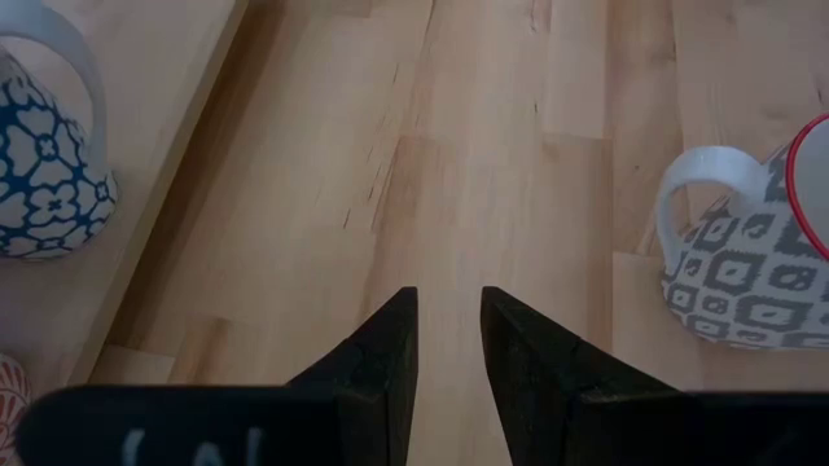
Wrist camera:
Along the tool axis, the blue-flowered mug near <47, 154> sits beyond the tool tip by 6.8 cm.
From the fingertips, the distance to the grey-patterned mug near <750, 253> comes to 12.8 cm.
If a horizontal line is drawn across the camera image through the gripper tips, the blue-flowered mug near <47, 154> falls above it.
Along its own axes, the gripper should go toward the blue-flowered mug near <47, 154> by 15.7 cm to the left and 3.0 cm up.
